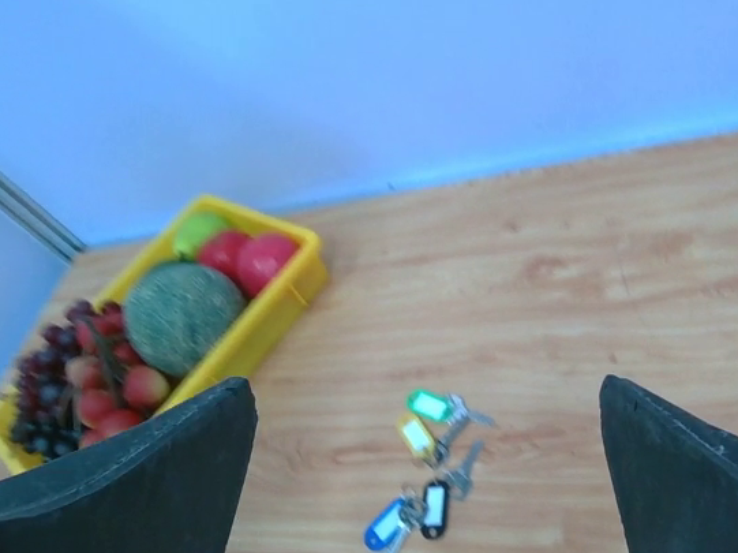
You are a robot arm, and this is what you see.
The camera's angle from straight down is 48 deg.
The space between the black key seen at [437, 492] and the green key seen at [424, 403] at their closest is 0.05 metres.
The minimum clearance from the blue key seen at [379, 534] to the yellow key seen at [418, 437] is 0.04 metres.
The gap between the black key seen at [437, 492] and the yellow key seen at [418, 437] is 0.02 metres.
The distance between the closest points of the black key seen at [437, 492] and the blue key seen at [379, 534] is 0.02 metres.
